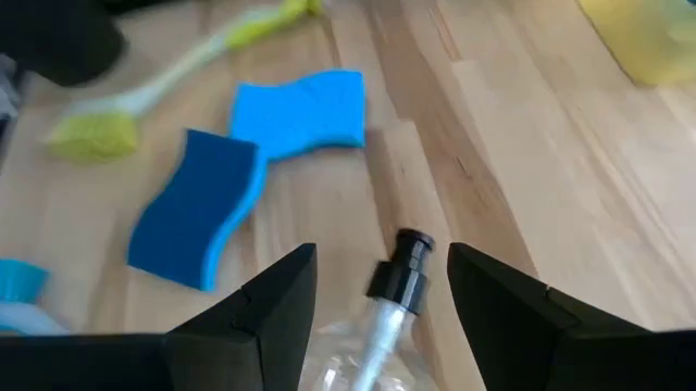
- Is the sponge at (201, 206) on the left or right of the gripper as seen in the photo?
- Confirmed: left.
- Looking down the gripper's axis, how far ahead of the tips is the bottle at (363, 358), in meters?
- The bottle at (363, 358): 0.035 meters.
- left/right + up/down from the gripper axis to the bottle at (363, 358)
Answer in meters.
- It's 0.006 meters left and 0.078 meters down in the gripper's frame.
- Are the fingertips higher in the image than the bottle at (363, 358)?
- Yes.
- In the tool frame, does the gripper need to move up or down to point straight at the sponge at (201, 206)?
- In the tool frame, the vertical direction toward the sponge at (201, 206) is down.
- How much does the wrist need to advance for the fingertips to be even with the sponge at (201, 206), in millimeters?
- 128 millimeters forward.
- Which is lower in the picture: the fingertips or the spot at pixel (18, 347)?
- In the picture, the spot at pixel (18, 347) appears lower than the fingertips.
